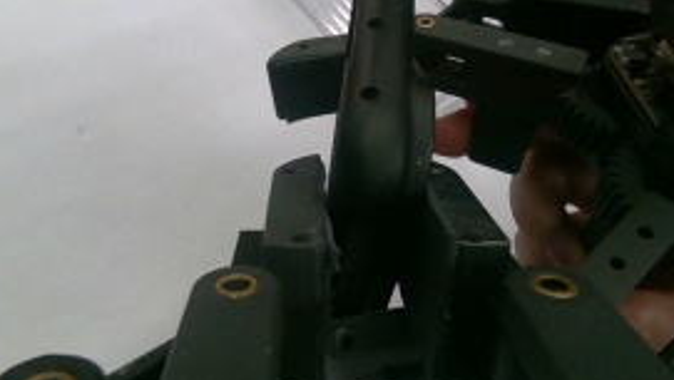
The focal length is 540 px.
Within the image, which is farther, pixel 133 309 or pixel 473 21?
pixel 133 309

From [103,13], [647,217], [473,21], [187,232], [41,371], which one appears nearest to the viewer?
[41,371]

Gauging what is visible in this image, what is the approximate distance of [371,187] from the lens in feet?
0.295

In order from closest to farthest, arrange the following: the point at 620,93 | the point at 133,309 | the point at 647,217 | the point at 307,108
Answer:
the point at 647,217 < the point at 620,93 < the point at 307,108 < the point at 133,309

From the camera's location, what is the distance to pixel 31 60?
0.244 m

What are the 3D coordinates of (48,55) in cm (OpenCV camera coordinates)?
(-13.8, -6.4, 24.9)

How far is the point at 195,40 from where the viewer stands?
11.62 inches

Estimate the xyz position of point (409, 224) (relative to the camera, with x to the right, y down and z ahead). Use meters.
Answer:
(0.012, 0.006, 0.095)

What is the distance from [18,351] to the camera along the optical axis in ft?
0.623

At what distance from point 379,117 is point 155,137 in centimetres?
19.2

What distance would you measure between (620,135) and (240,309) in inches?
4.63

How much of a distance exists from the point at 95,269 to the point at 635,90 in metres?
0.199

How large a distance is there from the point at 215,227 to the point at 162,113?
6.5cm

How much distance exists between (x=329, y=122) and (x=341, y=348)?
22.9 cm

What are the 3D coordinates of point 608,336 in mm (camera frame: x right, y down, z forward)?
(31, 17, 63)

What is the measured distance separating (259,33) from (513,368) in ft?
0.928

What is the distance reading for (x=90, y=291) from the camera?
0.211 metres

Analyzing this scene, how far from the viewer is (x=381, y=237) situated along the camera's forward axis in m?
0.094

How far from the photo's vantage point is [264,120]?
0.962 feet

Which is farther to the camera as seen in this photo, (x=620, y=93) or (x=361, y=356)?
(x=620, y=93)

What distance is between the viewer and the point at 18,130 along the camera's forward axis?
0.744ft

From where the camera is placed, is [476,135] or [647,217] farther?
[476,135]

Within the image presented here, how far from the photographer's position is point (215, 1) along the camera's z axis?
31.5cm
